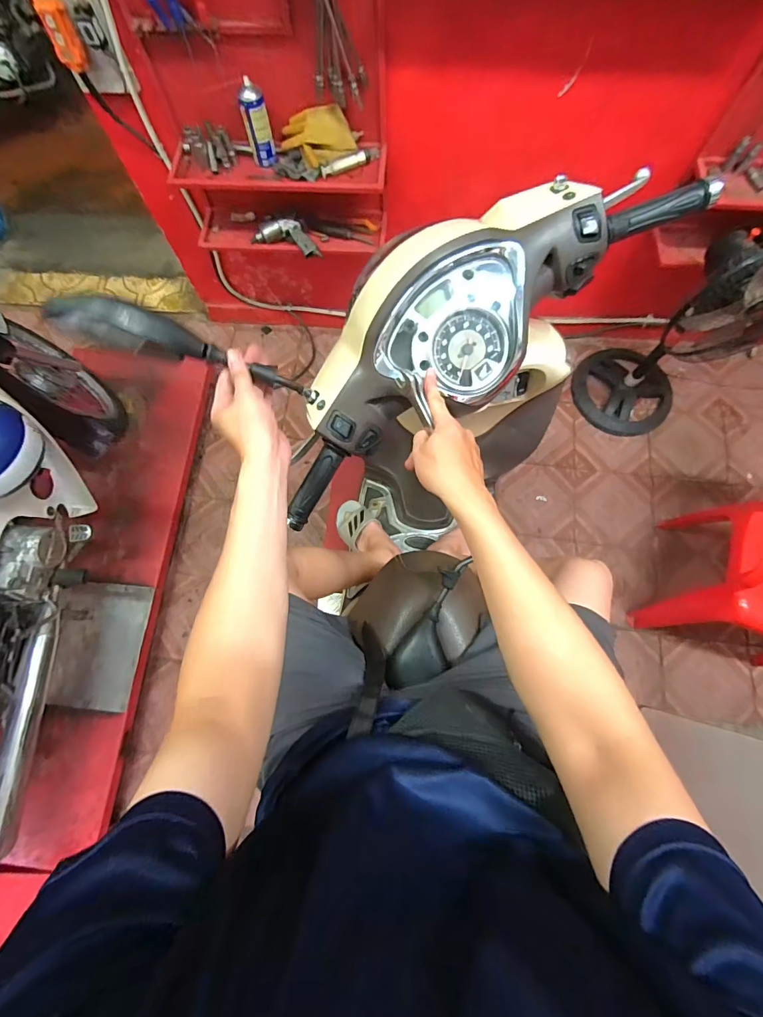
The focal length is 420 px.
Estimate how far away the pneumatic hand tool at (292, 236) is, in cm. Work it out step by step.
Opposite edges: (253, 236), (321, 255)
Physical span across the line of sight ≈ 22.9 cm
Apparent span = sqrt((321 - 253)^2 + (255 - 236)^2) = 71 px
Distance = focal length * physical span / apparent span = 420 * 22.9 / 71 = 135.5 cm
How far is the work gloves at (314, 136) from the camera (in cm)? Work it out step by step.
Opposite edges: (281, 149), (346, 119)
Physical span across the line of sight ≈ 19.4 cm
Apparent span = sqrt((346 - 281)^2 + (149 - 119)^2) = 72 px
Distance = focal length * physical span / apparent span = 420 * 19.4 / 72 = 113.2 cm
